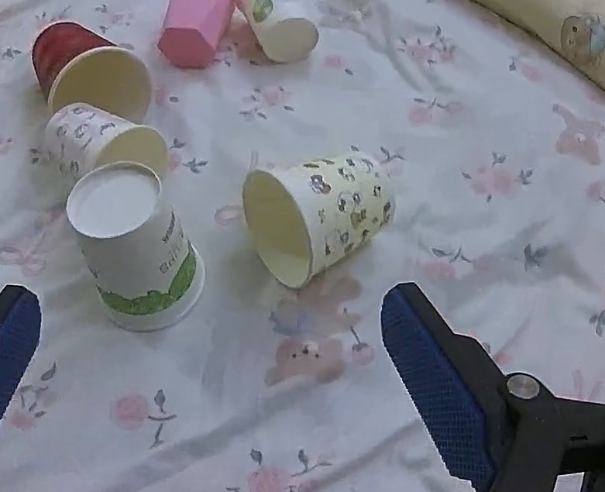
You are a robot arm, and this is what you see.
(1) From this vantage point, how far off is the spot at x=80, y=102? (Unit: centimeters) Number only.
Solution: 31
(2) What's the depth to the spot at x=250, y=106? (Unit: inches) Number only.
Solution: 15
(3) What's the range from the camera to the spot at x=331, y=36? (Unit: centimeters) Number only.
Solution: 43
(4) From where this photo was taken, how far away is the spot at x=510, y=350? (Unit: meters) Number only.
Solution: 0.26
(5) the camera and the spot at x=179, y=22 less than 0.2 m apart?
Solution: no
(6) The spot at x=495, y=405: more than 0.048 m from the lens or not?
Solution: yes
